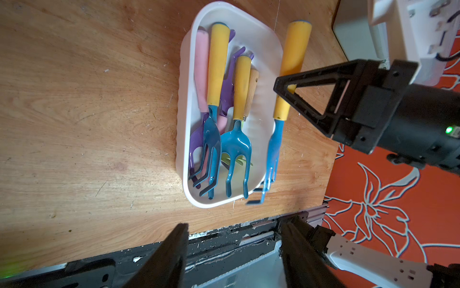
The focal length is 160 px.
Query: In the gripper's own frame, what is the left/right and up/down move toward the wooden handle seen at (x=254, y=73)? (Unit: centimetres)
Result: 4.0 centimeters right, 5.7 centimeters up
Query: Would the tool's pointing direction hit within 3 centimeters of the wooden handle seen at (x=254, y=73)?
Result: no
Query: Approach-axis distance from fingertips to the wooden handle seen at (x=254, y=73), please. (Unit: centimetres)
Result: approx. 23.9 centimeters
